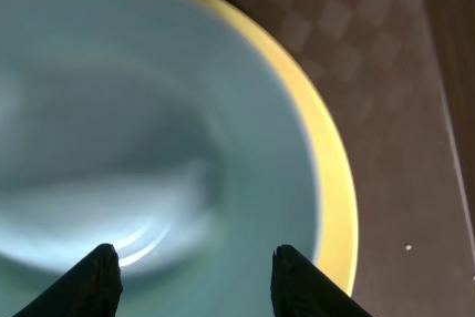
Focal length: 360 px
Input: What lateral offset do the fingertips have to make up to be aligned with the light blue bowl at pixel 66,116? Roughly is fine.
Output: 0.04 m to the left or so.
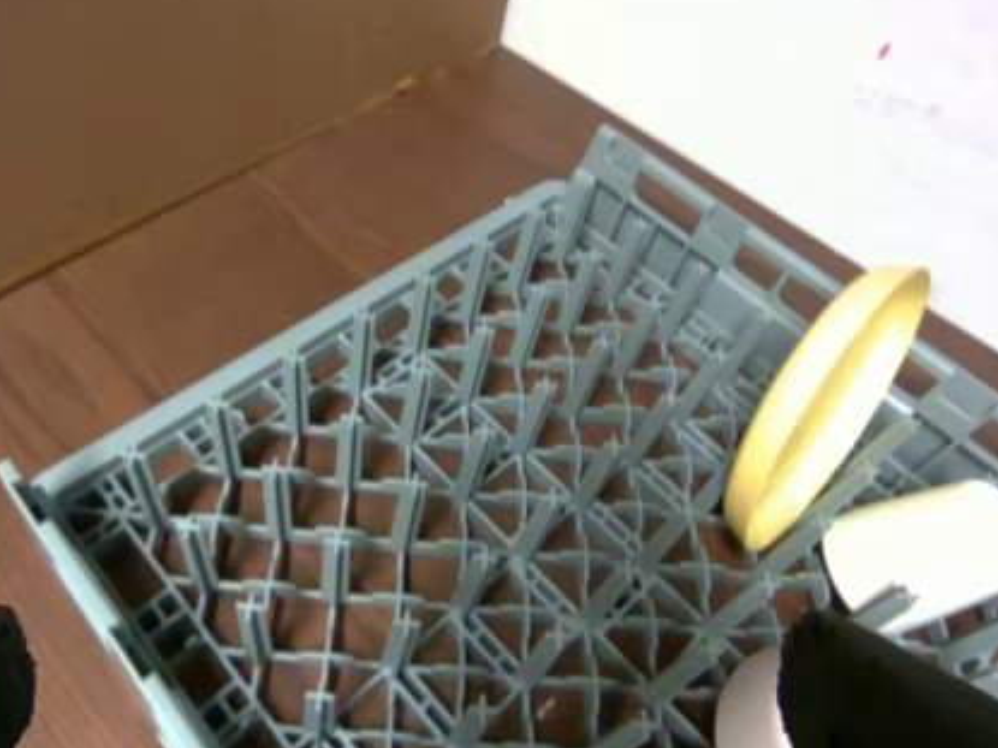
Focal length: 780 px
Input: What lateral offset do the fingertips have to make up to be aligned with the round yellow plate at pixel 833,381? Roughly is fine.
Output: 0.24 m to the right or so.
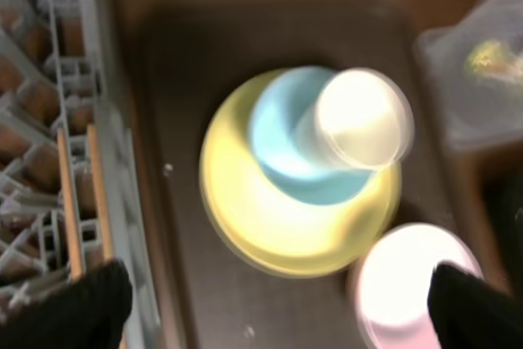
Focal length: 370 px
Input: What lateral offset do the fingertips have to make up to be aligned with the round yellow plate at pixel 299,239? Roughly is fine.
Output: 0.02 m to the right or so.
